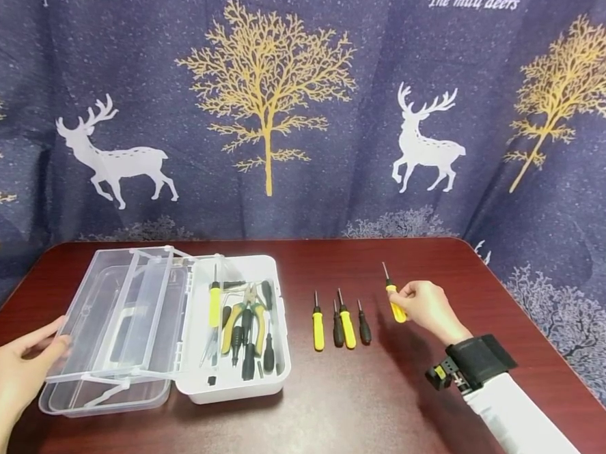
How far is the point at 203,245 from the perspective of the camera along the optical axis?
2.490 ft

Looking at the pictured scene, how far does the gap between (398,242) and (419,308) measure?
1.234 ft

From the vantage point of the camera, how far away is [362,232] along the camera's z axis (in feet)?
2.66

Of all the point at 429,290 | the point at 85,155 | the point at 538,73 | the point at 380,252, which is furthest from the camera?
the point at 380,252

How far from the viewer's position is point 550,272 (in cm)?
61.9

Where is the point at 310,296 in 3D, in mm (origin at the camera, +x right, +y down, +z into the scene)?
(16, 155, 640)

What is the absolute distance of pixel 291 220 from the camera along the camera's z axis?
0.76 meters

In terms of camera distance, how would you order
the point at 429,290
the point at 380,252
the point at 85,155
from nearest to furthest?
the point at 429,290 < the point at 85,155 < the point at 380,252

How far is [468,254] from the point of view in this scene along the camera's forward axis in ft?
2.65

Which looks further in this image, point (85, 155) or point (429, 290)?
point (85, 155)

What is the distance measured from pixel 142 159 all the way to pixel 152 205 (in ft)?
0.40

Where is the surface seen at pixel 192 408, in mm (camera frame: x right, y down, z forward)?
(-161, 293, 471)

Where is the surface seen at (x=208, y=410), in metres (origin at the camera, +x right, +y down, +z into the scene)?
(-0.138, 0.299, 0.473)

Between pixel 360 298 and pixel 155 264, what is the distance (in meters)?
0.40

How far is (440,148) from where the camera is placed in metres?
0.68

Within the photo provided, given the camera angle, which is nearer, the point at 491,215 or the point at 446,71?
the point at 446,71

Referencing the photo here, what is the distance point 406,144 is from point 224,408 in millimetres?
620

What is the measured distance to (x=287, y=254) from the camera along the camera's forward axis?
752mm

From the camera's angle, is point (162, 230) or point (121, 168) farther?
point (162, 230)

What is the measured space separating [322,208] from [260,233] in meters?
0.17

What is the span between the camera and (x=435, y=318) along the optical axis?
1.498ft

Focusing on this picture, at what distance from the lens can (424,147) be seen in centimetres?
67.8

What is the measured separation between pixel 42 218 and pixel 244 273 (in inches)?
16.94
